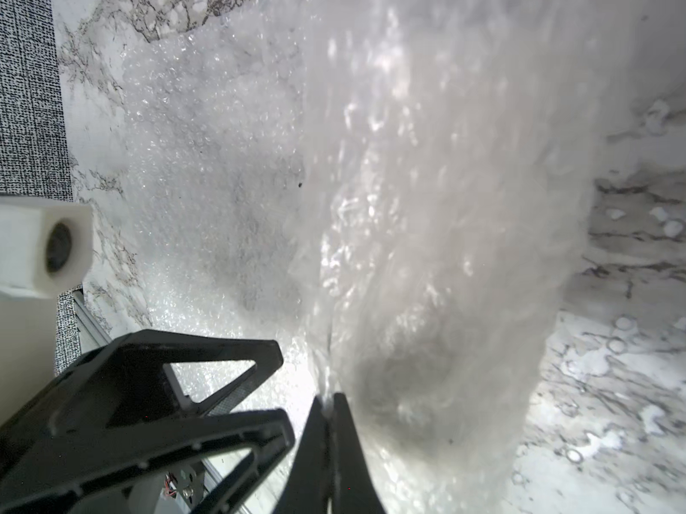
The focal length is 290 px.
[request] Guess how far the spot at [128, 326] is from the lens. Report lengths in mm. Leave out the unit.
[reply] 380
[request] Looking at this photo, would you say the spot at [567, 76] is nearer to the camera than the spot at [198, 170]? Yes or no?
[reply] yes
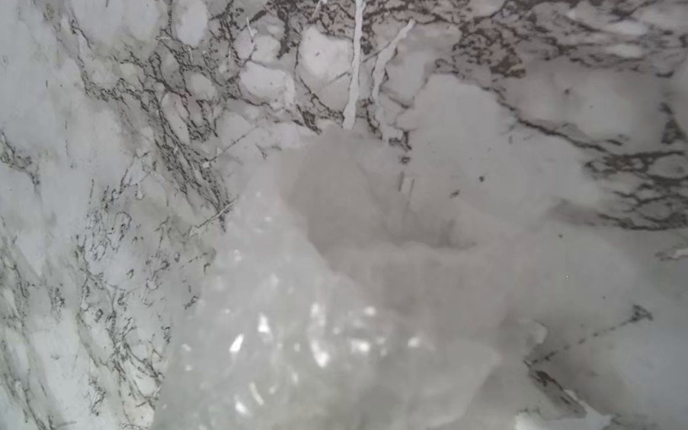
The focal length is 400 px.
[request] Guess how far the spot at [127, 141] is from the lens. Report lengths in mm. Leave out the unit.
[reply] 235
